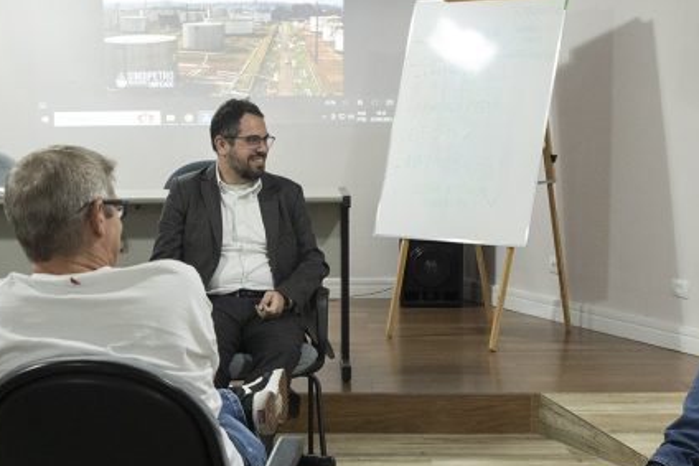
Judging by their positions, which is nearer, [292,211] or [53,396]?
[53,396]

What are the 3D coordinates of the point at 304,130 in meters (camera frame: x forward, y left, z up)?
(7.32, 0.27, 0.61)

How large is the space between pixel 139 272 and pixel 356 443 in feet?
9.15

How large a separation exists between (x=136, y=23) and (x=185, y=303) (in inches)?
214

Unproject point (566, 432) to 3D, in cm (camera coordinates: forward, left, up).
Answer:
(462, -81, -75)

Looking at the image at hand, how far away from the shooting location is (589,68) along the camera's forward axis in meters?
6.45

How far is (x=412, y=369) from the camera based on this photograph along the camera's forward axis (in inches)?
204

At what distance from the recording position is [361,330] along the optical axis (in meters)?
6.26

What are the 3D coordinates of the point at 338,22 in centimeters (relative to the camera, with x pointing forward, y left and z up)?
(726, 7, 124)

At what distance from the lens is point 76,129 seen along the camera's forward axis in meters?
7.25

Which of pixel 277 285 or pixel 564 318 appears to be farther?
pixel 564 318

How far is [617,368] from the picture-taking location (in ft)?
17.5

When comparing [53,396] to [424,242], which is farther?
[424,242]

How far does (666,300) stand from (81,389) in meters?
4.60

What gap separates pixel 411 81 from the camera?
242 inches

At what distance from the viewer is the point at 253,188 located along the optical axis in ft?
13.9

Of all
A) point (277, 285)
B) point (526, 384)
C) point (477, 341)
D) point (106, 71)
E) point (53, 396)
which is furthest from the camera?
point (106, 71)

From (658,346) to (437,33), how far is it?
6.11 ft

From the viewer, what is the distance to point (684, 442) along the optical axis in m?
3.04

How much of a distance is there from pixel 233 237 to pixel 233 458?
2.18 m

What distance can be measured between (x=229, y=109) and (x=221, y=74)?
10.4ft

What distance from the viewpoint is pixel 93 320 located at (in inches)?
76.5

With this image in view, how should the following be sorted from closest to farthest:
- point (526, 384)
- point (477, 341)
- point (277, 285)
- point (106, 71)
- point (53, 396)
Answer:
point (53, 396)
point (277, 285)
point (526, 384)
point (477, 341)
point (106, 71)
